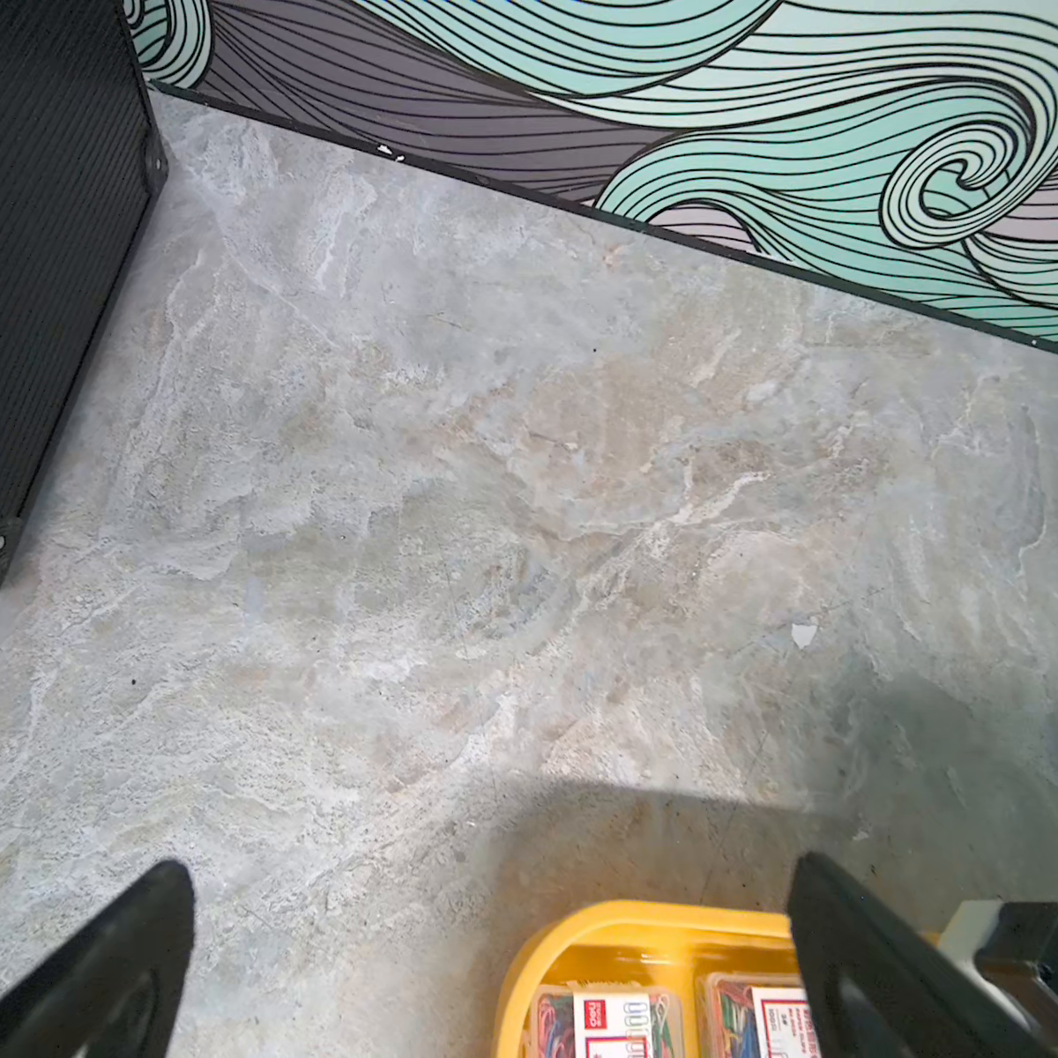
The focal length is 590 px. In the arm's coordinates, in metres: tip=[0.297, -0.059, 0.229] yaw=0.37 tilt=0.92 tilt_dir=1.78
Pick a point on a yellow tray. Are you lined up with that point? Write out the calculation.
Yellow tray: pixel (633, 953)
Spot straight below the gripper: (400, 847)
Error right in the image: about 0.115 m
Error up in the image: about -0.044 m
Image right, in the arm's axes = (cos(yaw), sin(yaw)) = (cos(0.37), sin(0.37)) = (0.932, 0.362)
Image up, in the arm's axes = (-sin(yaw), cos(yaw)) = (-0.362, 0.932)
Move = error right * image right + error up * image up = 0.115 * (0.932, 0.362) + (-0.044) * (-0.362, 0.932) = (0.123, 0.001) m
Goal = tip + move = (0.297, -0.059) + (0.123, 0.001) = (0.420, -0.058) m
Length of the move = sqrt(0.123^2 + 0.001^2) = 0.123 m
Lined up (within 0.02 m)? 0.123 >= 0.02, so no
